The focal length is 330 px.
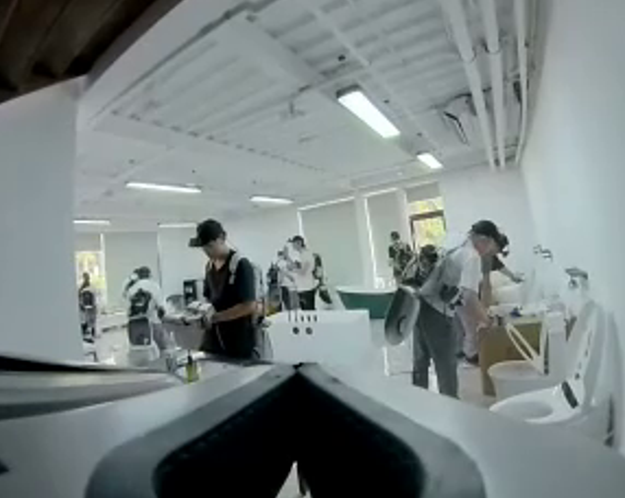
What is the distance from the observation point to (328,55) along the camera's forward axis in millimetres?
2099

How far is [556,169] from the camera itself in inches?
87.66

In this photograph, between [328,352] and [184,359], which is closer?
[184,359]

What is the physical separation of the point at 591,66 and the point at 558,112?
88.2 centimetres

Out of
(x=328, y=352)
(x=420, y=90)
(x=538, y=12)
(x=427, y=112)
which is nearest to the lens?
(x=538, y=12)

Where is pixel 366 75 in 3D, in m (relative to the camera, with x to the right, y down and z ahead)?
(0.438, -1.366, 2.381)

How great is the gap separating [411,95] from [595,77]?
202.9cm

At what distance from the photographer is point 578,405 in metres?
1.37

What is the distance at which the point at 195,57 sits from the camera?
1869 millimetres

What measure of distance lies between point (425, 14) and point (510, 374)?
2.51m

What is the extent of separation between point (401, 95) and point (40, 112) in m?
2.87

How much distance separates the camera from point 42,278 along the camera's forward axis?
1.55 m

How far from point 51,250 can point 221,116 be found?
1.86 m

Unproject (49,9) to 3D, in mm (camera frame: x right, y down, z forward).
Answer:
(-1039, -910, 869)

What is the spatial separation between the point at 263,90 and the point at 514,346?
289.5 cm

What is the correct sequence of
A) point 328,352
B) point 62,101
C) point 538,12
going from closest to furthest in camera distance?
point 538,12, point 62,101, point 328,352

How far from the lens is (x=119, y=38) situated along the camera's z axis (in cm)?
146.5

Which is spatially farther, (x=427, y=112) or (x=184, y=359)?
(x=427, y=112)

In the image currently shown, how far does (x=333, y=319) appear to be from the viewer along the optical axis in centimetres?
408.8

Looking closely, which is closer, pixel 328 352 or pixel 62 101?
pixel 62 101

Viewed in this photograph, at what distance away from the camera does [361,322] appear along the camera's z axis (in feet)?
13.63

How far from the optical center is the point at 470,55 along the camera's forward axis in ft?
5.55

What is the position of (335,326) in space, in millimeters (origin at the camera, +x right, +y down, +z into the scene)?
(282, 956, 4067)
